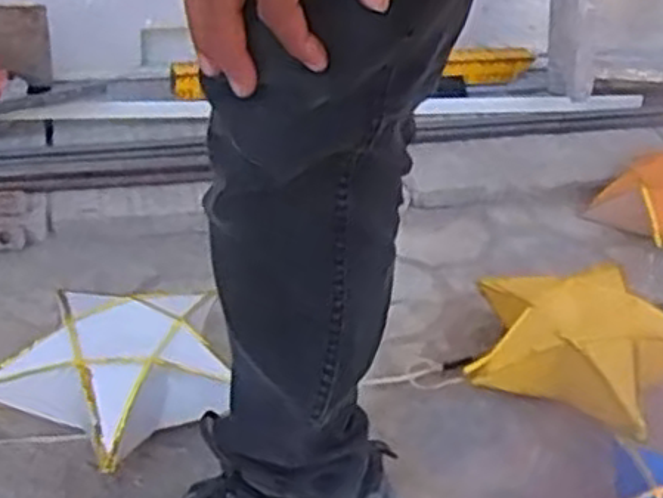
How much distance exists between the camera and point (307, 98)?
0.492 metres

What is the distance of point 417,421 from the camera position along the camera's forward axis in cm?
95.4

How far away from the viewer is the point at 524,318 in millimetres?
967

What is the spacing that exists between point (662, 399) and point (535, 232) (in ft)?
1.041

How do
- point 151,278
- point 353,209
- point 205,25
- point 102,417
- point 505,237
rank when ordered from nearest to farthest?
point 205,25
point 353,209
point 102,417
point 151,278
point 505,237

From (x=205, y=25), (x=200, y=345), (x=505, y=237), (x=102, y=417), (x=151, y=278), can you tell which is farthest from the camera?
(x=505, y=237)

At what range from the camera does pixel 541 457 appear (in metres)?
0.906

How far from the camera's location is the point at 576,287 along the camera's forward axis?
1.018 metres

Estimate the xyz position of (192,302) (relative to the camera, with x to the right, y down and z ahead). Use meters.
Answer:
(-0.145, 0.055, 0.951)

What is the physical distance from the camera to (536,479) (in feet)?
2.926

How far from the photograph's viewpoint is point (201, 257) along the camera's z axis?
1117 millimetres

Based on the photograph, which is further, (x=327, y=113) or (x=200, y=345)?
(x=200, y=345)

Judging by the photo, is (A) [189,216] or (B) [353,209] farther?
(A) [189,216]

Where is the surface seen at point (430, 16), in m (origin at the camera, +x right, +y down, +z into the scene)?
(0.054, -0.128, 0.500)

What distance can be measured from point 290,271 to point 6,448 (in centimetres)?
39.2

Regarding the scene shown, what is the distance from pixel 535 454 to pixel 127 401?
1.307 feet

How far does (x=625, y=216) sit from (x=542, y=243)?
13.4 centimetres

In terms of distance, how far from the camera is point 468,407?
0.955 metres

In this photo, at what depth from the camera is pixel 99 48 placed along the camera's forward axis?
1.402m

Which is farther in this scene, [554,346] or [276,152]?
[554,346]

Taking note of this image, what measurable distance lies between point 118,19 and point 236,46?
1.007 m

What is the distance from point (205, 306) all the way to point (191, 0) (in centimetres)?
54.7

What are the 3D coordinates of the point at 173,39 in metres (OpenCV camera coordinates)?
(-0.257, -0.341, 1.463)
